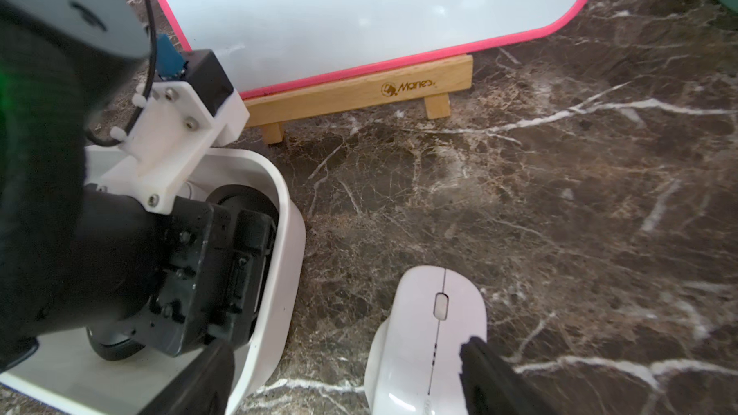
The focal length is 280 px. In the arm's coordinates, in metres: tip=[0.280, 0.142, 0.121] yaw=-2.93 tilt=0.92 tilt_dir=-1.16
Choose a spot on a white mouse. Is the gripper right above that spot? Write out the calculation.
White mouse: at (439, 314)
Where the gripper would land: (378, 347)
Error right in the image ≈ 0.038 m
Error up in the image ≈ 0.018 m
Image right, in the arm's axes = (cos(yaw), sin(yaw)) = (cos(-2.93), sin(-2.93)) = (-0.978, -0.210)
Image up, in the arm's axes = (-sin(yaw), cos(yaw)) = (0.210, -0.978)
Move = error right · image right + error up · image up = 0.038 · (-0.978, -0.210) + 0.018 · (0.210, -0.978) = (-0.033, -0.026) m
Target = tip + move = (0.280, 0.142) + (-0.033, -0.026) = (0.247, 0.116) m
Length of the move = √((-0.033)² + (-0.026)²) = 0.042 m
Lined up (within 0.02 m)? 0.042 ≥ 0.02, so no
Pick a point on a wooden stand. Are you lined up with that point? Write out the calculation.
Wooden stand: at (431, 79)
Where the gripper would land: (378, 347)
Error right in the image ≈ 0.050 m
Error up in the image ≈ 0.156 m
Image right, in the arm's axes = (cos(yaw), sin(yaw)) = (cos(-2.93), sin(-2.93)) = (-0.978, -0.210)
Image up, in the arm's axes = (-sin(yaw), cos(yaw)) = (0.210, -0.978)
Move = error right · image right + error up · image up = 0.050 · (-0.978, -0.210) + 0.156 · (0.210, -0.978) = (-0.016, -0.163) m
Target = tip + move = (0.280, 0.142) + (-0.016, -0.163) = (0.264, -0.021) m
Length of the move = √((-0.016)² + (-0.163)²) = 0.164 m
Lined up (within 0.02 m)? 0.164 ≥ 0.02, so no
